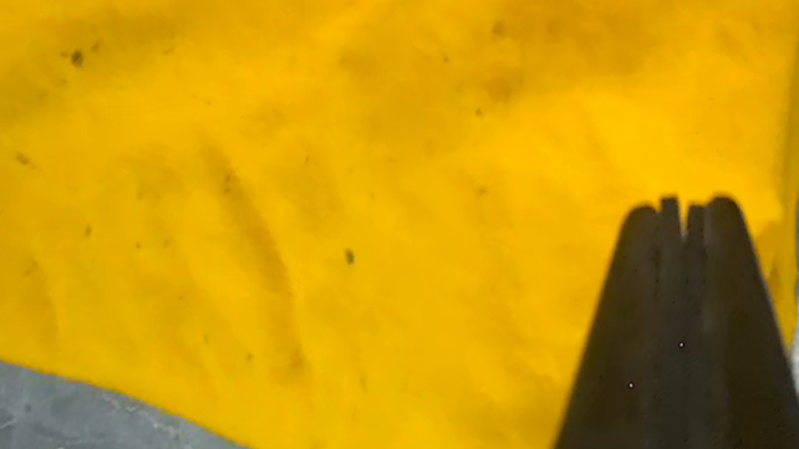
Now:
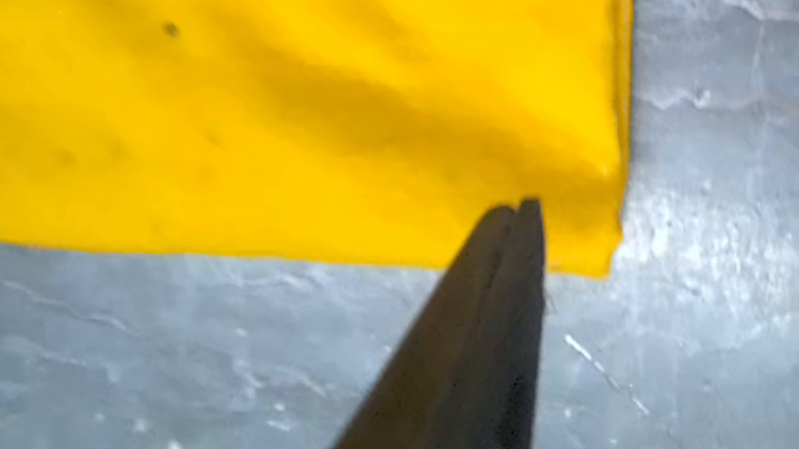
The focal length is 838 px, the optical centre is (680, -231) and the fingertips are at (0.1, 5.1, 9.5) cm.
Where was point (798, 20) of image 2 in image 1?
out of view
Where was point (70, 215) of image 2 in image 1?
[254, 416]
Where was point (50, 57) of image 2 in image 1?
[245, 254]
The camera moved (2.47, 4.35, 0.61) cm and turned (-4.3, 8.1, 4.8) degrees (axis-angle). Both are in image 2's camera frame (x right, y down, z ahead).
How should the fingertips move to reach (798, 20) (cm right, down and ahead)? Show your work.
In image 1: out of view, so can't triangulate
Depth ≈ 17.8 cm
Right of the camera ≈ 2.5 cm
Down from the camera ≈ 5.0 cm
Offset = (right, down, depth) − fingertips = (2.5, 5.0, 17.8) − (0.1, 5.1, 9.5) = (2.4, -0.1, 8.3) cm
Between the fingers? no
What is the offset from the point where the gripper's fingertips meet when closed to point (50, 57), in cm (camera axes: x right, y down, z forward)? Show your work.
In image 1: (245, 254)
Lens distortion: small
Corrected for the turn = (245, 254) rotated by (4.3, -8.1, -4.8) degrees = (148, 250)
Parallax in y = 250 − 57 = 193 px
Pixels from centre = 250 − (-231) = 481 px
Depth = (focal length × move down − pixels from centre × move ahead) ÷ parallax = (838 × 4.35 − 481 × 0.61) ÷ 193 = (3645.3 − 293.41) ÷ 193 = 3351.89 ÷ 193 = 17.4 cm
Right of the camera ≈ -13.1 cm
Down from the camera ≈ 5.6 cm
Offset = (right, down, depth) − fingertips = (-13.1, 5.6, 17.4) − (0.1, 5.1, 9.5) = (-13.2, 0.5, 7.9) cm
Between the fingers? no
